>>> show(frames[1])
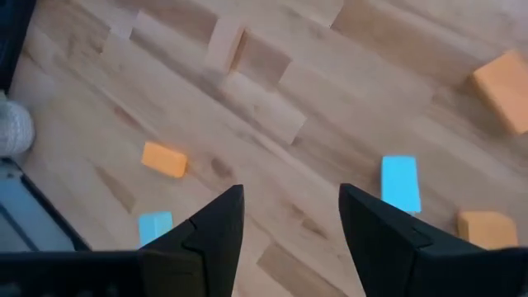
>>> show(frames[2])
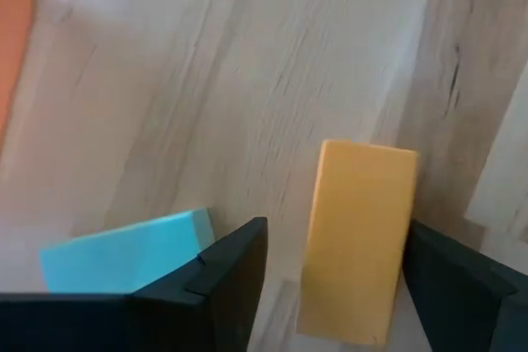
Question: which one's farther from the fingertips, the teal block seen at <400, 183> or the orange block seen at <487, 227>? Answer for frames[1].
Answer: the orange block

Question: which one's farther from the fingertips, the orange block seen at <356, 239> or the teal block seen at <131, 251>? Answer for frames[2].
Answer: the teal block

